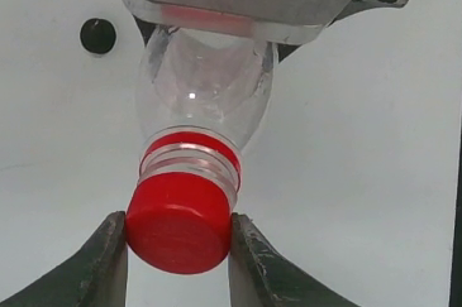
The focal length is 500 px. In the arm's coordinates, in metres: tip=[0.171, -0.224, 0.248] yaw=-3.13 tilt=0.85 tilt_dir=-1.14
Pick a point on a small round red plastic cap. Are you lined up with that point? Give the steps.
Small round red plastic cap: pixel (177, 215)
Where the gripper would land, going straight down: (180, 221)
Error right in the picture: about 0.007 m
Error up in the picture: about 0.006 m
Picture right, in the arm's axes = (cos(yaw), sin(yaw)) = (cos(-3.13), sin(-3.13)) = (-1.000, -0.012)
Picture up, in the arm's axes = (-sin(yaw), cos(yaw)) = (0.012, -1.000)
Move = error right * picture right + error up * picture up = 0.007 * (-1.000, -0.012) + 0.006 * (0.012, -1.000) = (-0.007, -0.006) m
New position = tip + move = (0.171, -0.224) + (-0.007, -0.006) = (0.164, -0.230) m
Length of the move = sqrt((-0.007)^2 + (-0.006)^2) = 0.009 m
Lined up (within 0.02 m)? 0.009 < 0.02, so yes
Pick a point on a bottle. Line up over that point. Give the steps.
Bottle: pixel (203, 82)
Where the gripper would land, going straight down: (180, 221)
Error right in the picture: about -0.004 m
Error up in the picture: about 0.042 m
Picture right, in the arm's axes = (cos(yaw), sin(yaw)) = (cos(-3.13), sin(-3.13)) = (-1.000, -0.012)
Picture up, in the arm's axes = (-sin(yaw), cos(yaw)) = (0.012, -1.000)
Move = error right * picture right + error up * picture up = -0.004 * (-1.000, -0.012) + 0.042 * (0.012, -1.000) = (0.005, -0.042) m
New position = tip + move = (0.171, -0.224) + (0.005, -0.042) = (0.176, -0.266) m
Length of the move = sqrt(0.005^2 + (-0.042)^2) = 0.042 m
Lined up already (within 0.02 m)? 0.042 >= 0.02, so no
